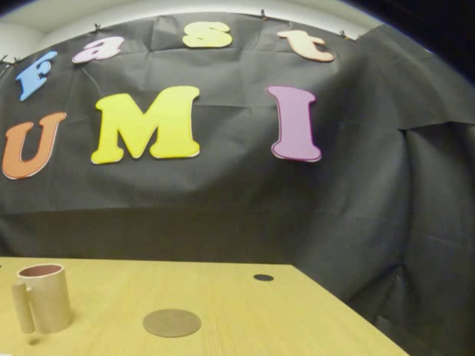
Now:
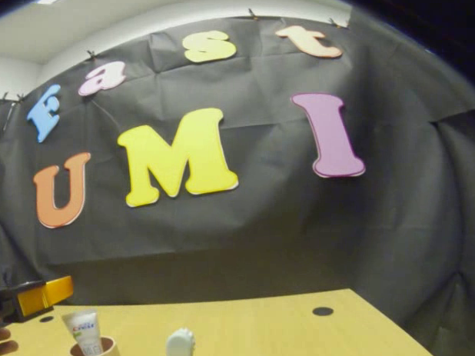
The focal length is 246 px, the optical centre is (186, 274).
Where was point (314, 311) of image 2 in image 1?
[255, 276]
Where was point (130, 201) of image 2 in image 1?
[94, 159]
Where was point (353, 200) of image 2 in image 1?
[305, 184]
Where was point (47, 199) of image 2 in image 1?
[14, 152]
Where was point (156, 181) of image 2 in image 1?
[123, 143]
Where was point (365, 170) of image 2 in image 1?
[321, 158]
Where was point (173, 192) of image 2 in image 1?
[137, 154]
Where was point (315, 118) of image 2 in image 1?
[284, 107]
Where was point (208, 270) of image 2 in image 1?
[157, 230]
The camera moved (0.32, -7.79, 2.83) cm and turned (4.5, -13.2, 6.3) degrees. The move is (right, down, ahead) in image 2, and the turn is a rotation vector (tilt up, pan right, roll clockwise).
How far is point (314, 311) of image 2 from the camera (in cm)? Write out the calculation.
Match in image 1: (255, 276)
Lens distortion: too large to triangulate
Depth by eye: about 53.7 cm
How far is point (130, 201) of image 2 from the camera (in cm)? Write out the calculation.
Match in image 1: (94, 159)
Lens distortion: too large to triangulate
Depth by eye: about 72.7 cm
